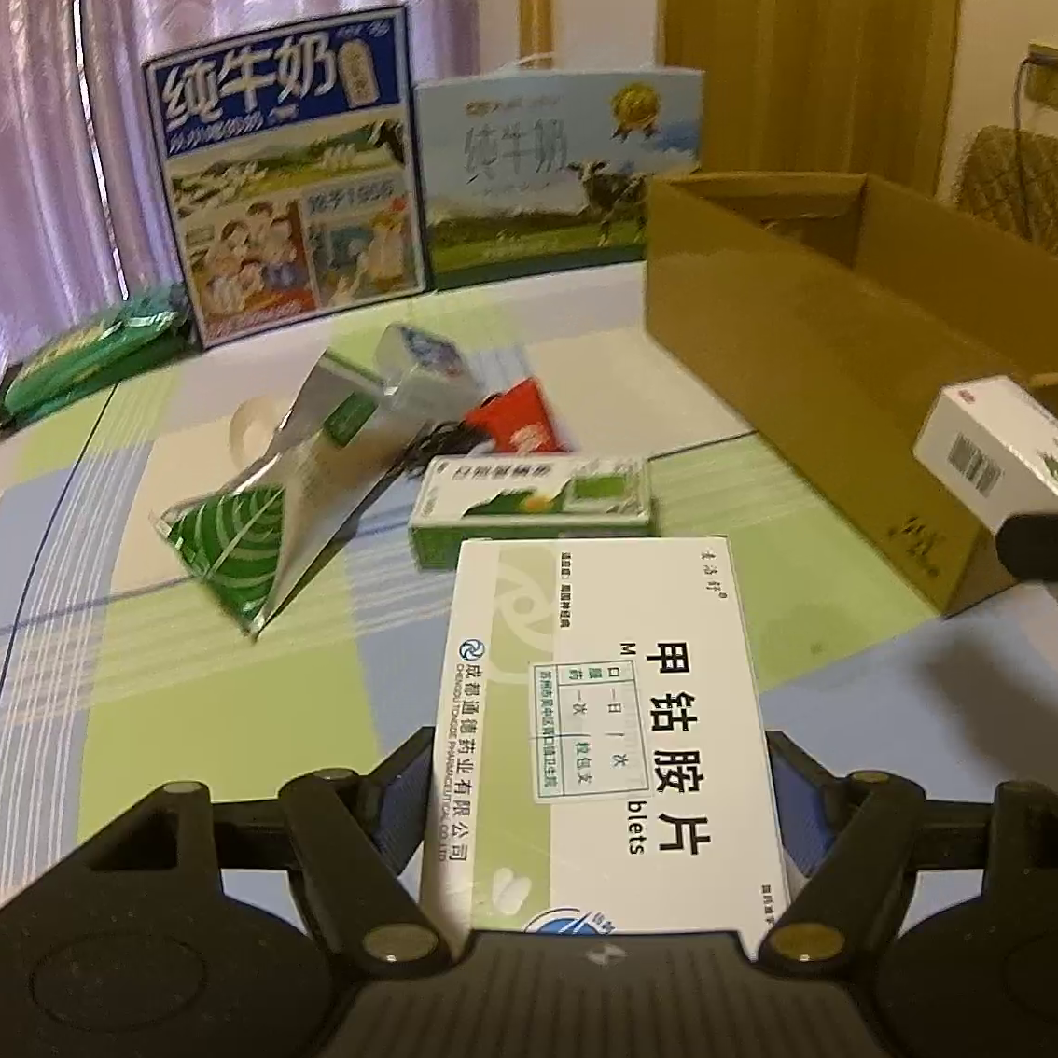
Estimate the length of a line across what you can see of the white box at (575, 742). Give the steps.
Actual span ≈ 6.8 cm
Opposite edges: (434, 739), (765, 747)
Span in the image = √((765 - 434)² + (747 - 739)²) = 331 px
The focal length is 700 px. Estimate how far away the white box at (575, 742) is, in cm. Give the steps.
Distance = focal length · actual span / span in the image = 700 · 6.8 / 331 = 14.4 cm
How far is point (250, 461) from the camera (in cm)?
40.3
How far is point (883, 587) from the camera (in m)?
0.327
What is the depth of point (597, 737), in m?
0.139
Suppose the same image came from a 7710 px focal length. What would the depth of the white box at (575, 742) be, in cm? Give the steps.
Distance = focal length · actual span / span in the image = 7710 · 6.8 / 331 = 158.4 cm
